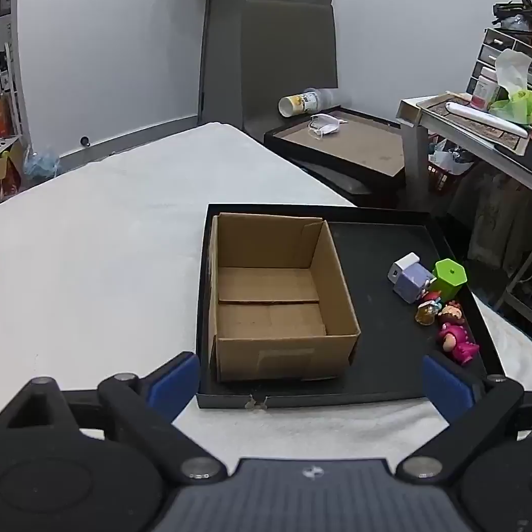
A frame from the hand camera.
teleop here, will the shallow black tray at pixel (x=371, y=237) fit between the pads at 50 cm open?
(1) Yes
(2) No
1
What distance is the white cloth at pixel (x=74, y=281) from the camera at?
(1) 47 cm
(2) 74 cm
1
